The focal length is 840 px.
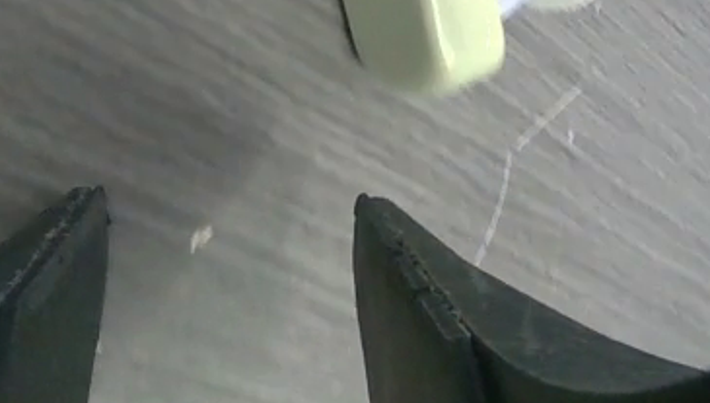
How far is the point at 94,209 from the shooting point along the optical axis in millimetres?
136

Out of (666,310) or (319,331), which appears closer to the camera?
(319,331)

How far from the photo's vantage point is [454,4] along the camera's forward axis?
0.526 feet

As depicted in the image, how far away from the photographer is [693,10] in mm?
259

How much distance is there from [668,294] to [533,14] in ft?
0.357

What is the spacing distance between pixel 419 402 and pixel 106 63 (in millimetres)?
85

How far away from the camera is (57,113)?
14.1 centimetres

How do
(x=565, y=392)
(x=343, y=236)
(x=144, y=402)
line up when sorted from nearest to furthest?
(x=565, y=392) < (x=144, y=402) < (x=343, y=236)

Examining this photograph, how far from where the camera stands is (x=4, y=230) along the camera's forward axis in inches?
5.48

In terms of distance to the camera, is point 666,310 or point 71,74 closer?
point 71,74

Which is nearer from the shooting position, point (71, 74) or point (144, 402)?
point (71, 74)

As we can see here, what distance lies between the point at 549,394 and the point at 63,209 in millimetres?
96

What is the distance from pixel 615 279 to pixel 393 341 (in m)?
0.163

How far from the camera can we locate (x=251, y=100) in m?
0.166

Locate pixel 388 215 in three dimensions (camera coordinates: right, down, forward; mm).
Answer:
(5, 2, 137)

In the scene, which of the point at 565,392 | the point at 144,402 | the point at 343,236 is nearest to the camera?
the point at 565,392

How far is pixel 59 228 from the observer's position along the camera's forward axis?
0.123 meters

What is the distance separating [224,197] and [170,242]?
14mm

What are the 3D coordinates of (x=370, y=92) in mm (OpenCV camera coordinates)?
(3, -24, 186)

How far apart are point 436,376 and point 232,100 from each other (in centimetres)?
9.0

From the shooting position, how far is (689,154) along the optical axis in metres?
0.270

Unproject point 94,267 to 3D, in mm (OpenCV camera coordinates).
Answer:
(-41, 11, 131)

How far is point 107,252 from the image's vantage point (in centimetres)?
14.6
